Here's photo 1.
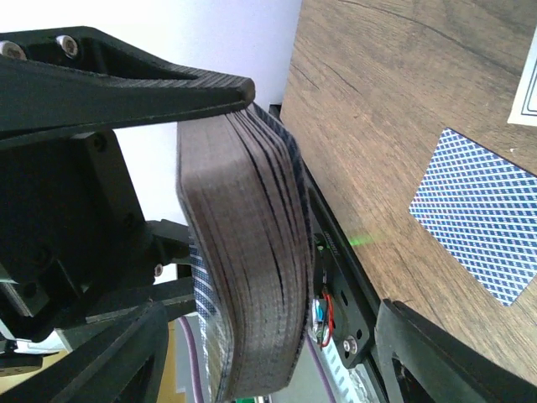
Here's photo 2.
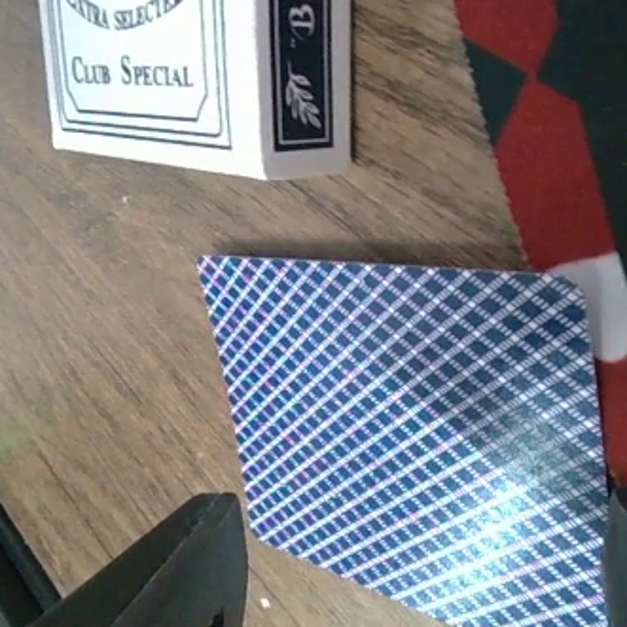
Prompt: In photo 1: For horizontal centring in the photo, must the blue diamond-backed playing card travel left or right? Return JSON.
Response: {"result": "left"}

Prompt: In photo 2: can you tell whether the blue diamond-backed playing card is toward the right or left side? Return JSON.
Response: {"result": "right"}

